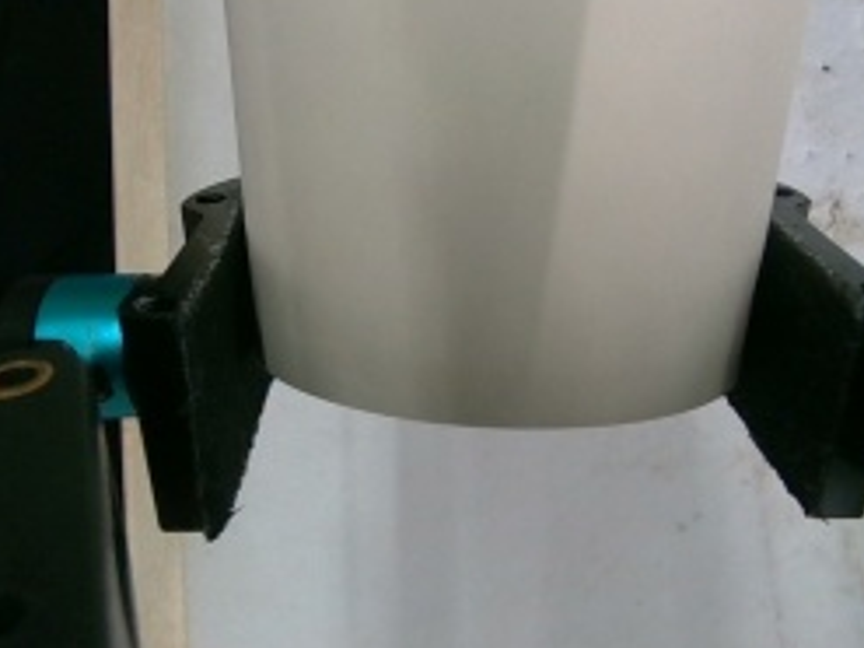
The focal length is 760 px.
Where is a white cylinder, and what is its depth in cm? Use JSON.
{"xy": [515, 15], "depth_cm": 5.8}
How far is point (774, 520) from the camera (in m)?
0.189
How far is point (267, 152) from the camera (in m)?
0.071
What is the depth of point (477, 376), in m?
0.066
